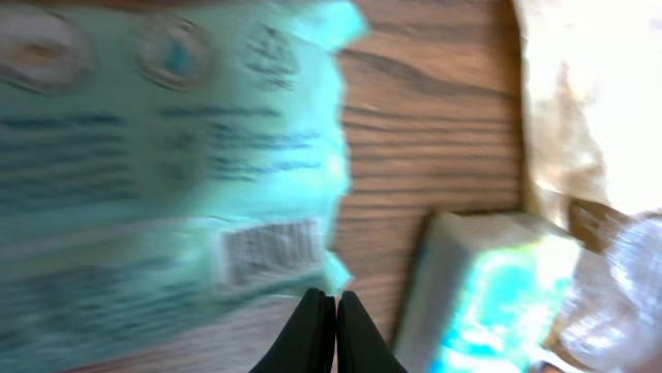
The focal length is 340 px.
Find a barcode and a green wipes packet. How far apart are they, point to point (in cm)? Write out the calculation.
Barcode: pixel (272, 252), depth ≈ 10.4 cm
Green wipes packet: pixel (176, 170), depth ≈ 8.6 cm
Difference in the image plane ≈ 3.3 cm
Depth difference = 10.4 - 8.6 = 1.8 cm
Total distance = √(difference in the image plane² + depth difference²) = √(3.3² + 1.8²) = 3.8 cm
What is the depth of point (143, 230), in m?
0.088
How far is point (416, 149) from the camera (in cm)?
11.2
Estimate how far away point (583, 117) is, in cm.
10.4
